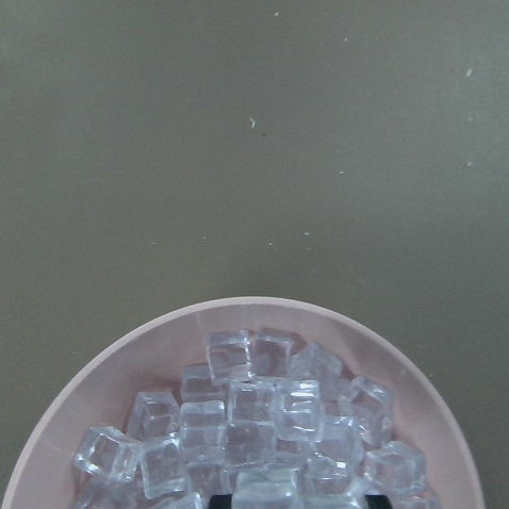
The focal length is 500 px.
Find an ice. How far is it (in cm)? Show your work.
Position in the image: (366, 399)
Opposite edges: (350, 382), (391, 433)
Size in pixels = sqrt((391 - 350)^2 + (433 - 382)^2) = 65 px
Real size ≈ 3.3 cm
Depth = focal length * real size / size in pixels = 500 * 3.3 / 65 = 25.4 cm
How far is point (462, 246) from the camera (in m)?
0.364
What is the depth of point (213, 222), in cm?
34.6
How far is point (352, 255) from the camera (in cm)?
35.3
